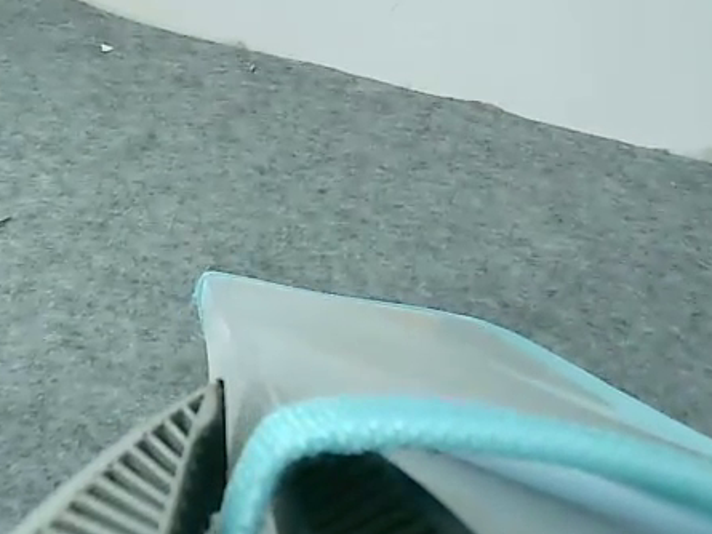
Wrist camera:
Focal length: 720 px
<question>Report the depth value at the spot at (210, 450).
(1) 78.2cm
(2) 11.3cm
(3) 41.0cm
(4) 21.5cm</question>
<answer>2</answer>
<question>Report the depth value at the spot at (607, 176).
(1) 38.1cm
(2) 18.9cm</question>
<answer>1</answer>
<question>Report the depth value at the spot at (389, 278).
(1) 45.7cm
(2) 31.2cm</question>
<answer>2</answer>
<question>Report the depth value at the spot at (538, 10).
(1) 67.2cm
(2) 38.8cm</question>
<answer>2</answer>
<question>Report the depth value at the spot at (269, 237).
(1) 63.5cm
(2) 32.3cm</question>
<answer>2</answer>
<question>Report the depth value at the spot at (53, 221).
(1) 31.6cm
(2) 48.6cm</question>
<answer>1</answer>
